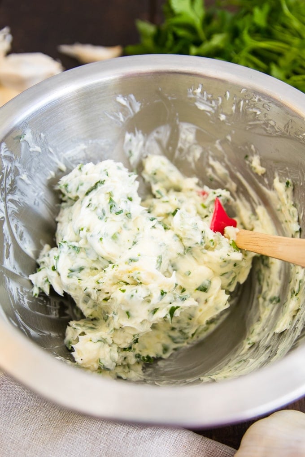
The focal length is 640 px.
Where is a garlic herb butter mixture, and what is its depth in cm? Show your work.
Position in the image: (137, 265)
Edge pixels: (130, 378), (146, 157)
Size in the image = √((146 - 130)² + (378 - 157)²) = 222 px
Physical size ≈ 8.3 cm
Depth = focal length × physical size / size in the image = 640 × 8.3 / 222 = 23.9 cm
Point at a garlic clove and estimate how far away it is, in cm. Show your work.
Position in the image: (90, 52)
Edge pixels: (58, 50), (122, 53)
Size in the image = √((122 - 58)² + (53 - 50)²) = 64 px
Physical size ≈ 3.2 cm
Depth = focal length × physical size / size in the image = 640 × 3.2 / 64 = 32.0 cm
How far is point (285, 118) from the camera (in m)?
0.241
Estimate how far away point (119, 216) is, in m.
0.240
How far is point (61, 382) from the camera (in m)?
0.196
